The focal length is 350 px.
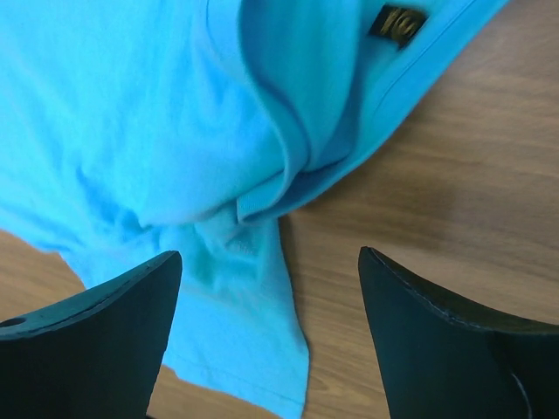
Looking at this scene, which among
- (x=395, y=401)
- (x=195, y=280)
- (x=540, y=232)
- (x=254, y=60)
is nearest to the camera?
(x=395, y=401)

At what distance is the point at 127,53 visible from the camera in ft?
0.591

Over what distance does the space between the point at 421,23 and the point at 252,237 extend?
0.129 m

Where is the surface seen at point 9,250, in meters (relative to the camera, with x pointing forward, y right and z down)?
(0.280, -0.224, 0.031)

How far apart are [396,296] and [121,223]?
186 mm

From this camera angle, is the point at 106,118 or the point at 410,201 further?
the point at 106,118

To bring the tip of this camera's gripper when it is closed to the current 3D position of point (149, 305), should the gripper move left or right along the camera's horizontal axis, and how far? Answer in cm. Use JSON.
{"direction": "left", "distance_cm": 3.8}

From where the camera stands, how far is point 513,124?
0.141 metres

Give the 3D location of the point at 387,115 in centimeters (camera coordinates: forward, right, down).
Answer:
(14.7, 4.5, -4.1)

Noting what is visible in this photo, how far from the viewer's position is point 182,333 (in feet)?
0.823

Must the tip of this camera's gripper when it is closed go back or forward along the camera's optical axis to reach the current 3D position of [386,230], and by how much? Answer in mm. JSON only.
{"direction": "forward", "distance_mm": 26}

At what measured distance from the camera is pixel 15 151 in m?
0.233

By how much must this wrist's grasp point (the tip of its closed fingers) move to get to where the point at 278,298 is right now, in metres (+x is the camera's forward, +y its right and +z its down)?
(0.061, 0.003, 0.033)

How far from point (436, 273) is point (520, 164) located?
64 mm

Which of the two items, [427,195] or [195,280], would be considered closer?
[427,195]

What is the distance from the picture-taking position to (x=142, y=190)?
0.210 metres

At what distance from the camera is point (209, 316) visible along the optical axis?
0.774 ft

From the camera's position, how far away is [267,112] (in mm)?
130

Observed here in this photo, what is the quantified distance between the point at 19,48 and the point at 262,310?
21.2 centimetres

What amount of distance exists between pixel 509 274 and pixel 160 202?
18.5 centimetres

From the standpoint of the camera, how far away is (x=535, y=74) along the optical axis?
0.133 meters

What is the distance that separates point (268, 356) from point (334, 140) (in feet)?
0.514

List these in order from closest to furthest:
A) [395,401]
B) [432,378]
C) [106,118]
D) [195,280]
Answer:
1. [432,378]
2. [395,401]
3. [106,118]
4. [195,280]

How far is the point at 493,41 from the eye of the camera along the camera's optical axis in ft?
0.435

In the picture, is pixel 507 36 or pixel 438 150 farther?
pixel 438 150

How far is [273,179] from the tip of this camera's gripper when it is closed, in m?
0.035

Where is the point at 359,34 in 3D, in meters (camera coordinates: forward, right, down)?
(0.135, 0.031, -0.070)
